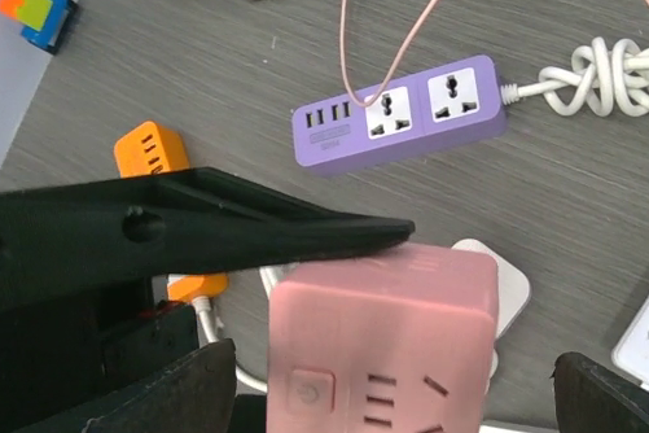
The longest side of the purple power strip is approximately 0.16m.
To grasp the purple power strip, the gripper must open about 0.05m.
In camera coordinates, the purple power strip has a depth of 0.40m.
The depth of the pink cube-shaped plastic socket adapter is 0.14m.
